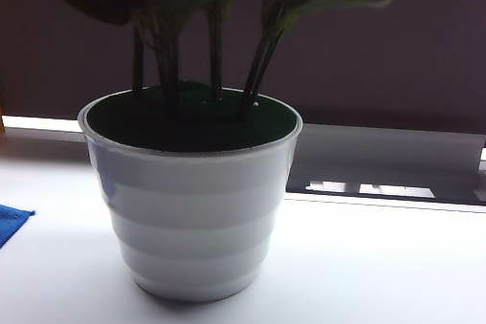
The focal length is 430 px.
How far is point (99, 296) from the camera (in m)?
0.34
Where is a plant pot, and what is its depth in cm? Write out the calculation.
Pixel: (192, 213)
Endpoints: (104, 196), (282, 199)
Size in pixels = √((282 − 104)² + (199 − 196)²) = 178 px
True size ≈ 12.6 cm
Depth = focal length × true size ÷ size in pixels = 430 × 12.6 ÷ 178 = 30.4 cm
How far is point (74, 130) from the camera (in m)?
0.63
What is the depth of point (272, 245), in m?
0.41
